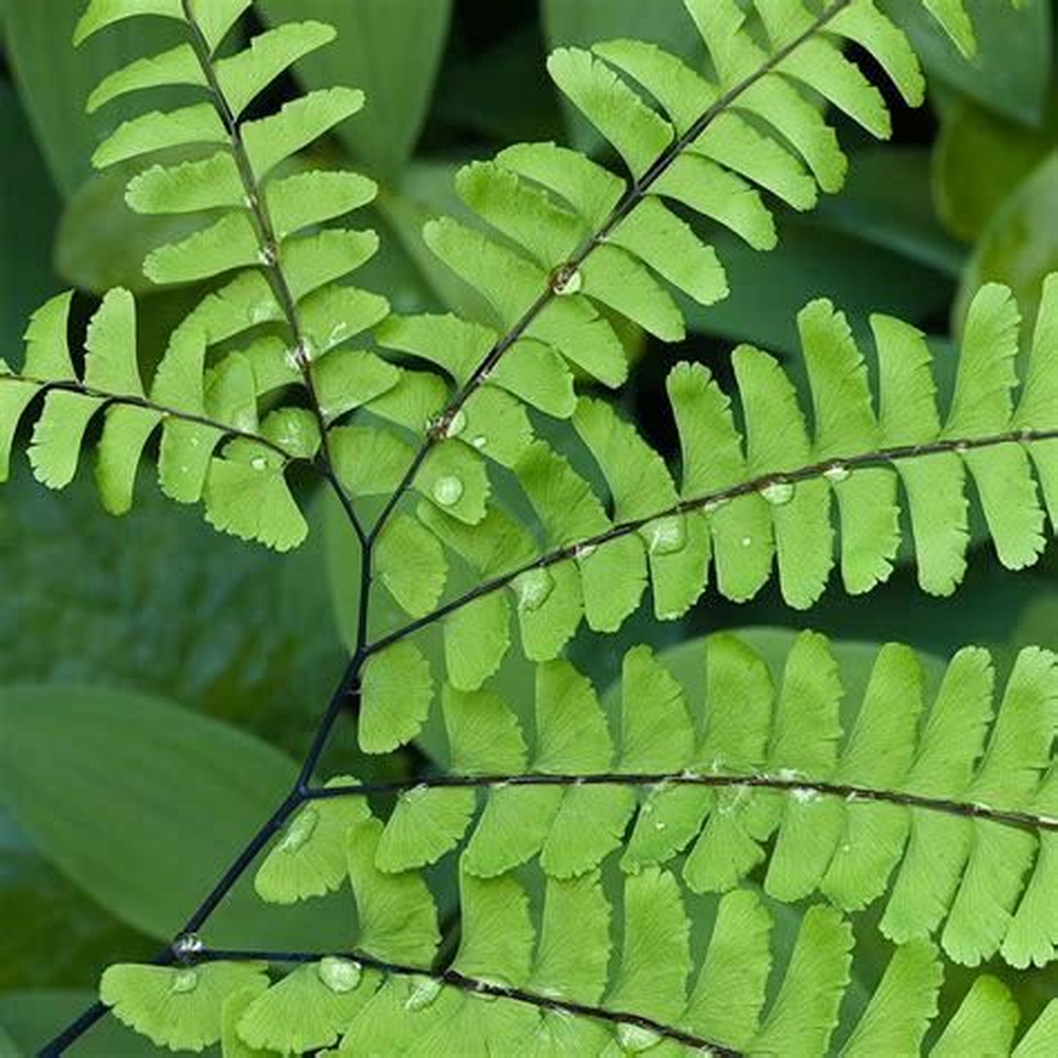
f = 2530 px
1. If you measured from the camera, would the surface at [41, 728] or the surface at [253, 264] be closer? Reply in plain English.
The surface at [253, 264] is nearer the lens.
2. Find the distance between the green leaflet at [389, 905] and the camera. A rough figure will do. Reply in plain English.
278 mm from the camera.
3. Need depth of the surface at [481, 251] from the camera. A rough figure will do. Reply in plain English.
The surface at [481, 251] sits about 284 mm away.
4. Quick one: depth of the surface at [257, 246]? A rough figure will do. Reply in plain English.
Looks like 283 mm.
